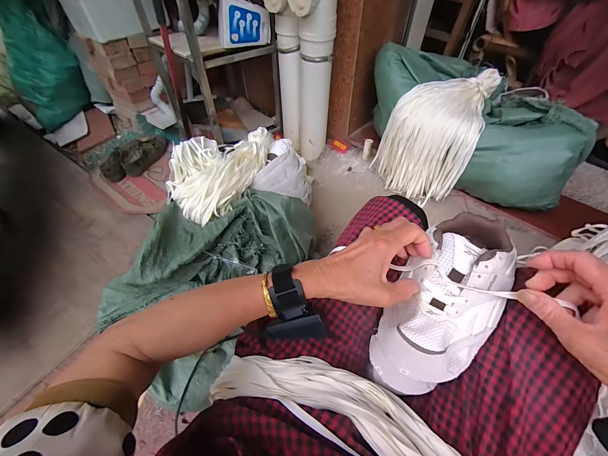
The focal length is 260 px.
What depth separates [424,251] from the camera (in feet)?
1.027

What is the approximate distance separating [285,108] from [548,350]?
1080 mm

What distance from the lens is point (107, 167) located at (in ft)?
3.716

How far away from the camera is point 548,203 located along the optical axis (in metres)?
0.740

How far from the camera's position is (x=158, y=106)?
1.238m

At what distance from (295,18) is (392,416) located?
1000 mm

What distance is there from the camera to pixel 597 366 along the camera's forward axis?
20.9 centimetres

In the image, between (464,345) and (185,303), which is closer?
(185,303)

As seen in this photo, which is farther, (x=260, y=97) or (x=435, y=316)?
(x=260, y=97)

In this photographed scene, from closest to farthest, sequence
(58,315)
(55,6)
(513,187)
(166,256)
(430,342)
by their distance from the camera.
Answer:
(430,342), (166,256), (513,187), (58,315), (55,6)

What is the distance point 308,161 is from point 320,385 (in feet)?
3.099

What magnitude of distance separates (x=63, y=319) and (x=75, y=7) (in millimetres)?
1235

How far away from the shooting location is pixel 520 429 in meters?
0.253

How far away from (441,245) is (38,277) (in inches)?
42.03

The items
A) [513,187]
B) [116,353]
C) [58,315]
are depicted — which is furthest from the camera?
[58,315]

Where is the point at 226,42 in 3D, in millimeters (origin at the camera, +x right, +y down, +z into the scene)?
(-272, -653, 914)

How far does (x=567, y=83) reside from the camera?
0.881 m

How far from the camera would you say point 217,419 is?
26.9 cm

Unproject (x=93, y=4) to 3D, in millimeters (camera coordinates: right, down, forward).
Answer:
(-799, -848, 986)

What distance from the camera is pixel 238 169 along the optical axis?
2.379ft

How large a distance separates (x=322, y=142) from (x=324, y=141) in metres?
0.012

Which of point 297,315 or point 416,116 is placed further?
point 416,116

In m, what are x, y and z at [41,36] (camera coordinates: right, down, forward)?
(-1.271, -0.926, 1.258)
